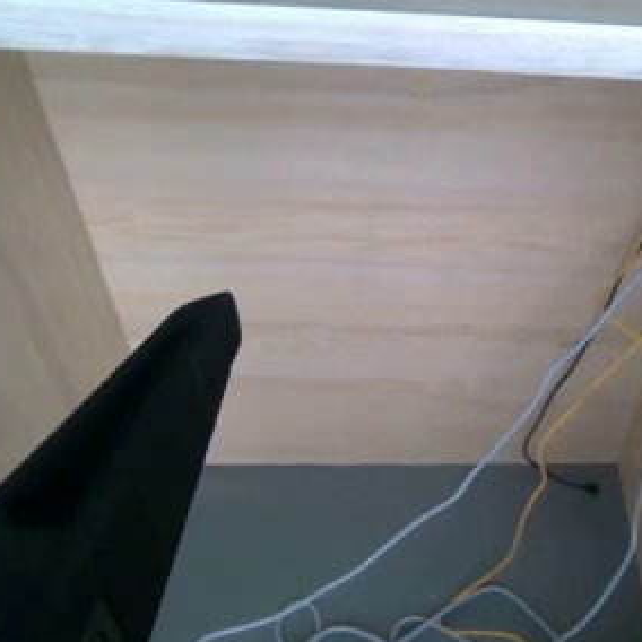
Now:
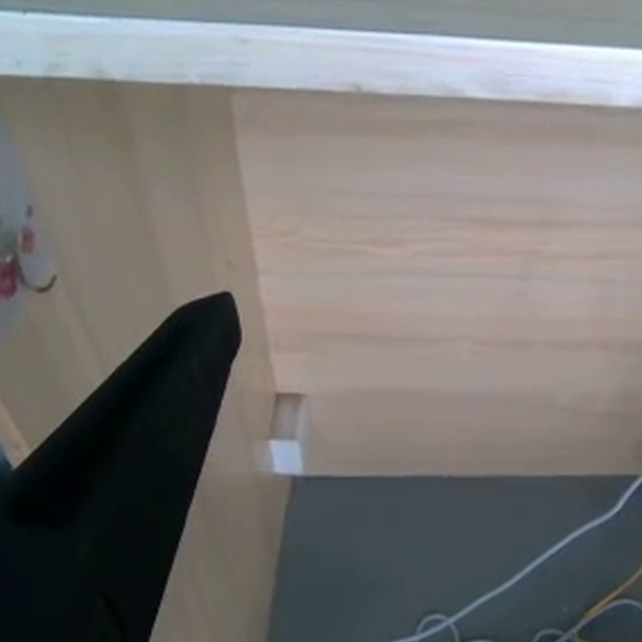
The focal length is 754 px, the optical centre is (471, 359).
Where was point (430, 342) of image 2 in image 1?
[284, 326]
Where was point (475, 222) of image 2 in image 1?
[303, 206]
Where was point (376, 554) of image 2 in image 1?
[246, 537]
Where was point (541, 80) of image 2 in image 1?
out of view
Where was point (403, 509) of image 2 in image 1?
[279, 494]
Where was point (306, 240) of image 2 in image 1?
[138, 223]
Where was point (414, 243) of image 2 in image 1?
[247, 226]
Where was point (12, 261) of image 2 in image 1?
out of view
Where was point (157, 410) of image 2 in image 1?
on the gripper
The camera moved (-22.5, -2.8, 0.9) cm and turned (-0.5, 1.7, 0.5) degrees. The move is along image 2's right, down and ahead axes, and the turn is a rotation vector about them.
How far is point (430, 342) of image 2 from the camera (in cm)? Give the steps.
In image 1: (284, 326)
Lens distortion: small
With the camera's turn undone = (284, 326) rotated by (0.5, -1.7, -0.5) degrees = (260, 321)
Shift in x = 260 - 430 = -170 px
Pixels from centre = 260 - 471 = -211 px
Depth = (focal length * move right - pixels from centre * move ahead) / shift = (754 * (-22.5) - (-211) * 0.9) / (-170) = (-16965 - (-189.9)) / (-170) = -16775.1 / (-170) = 98.7 cm
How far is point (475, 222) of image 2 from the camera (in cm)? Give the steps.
In image 1: (303, 206)
Lens distortion: small
With the camera's turn undone = (303, 206) rotated by (0.5, -1.7, -0.5) degrees = (278, 200)
Shift in x = 278 - 475 = -197 px
Pixels from centre = 278 - 471 = -193 px
Depth = (focal length * move right - pixels from centre * move ahead) / shift = (754 * (-22.5) - (-193) * 0.9) / (-197) = (-16965 - (-173.7)) / (-197) = -16791.3 / (-197) = 85.2 cm
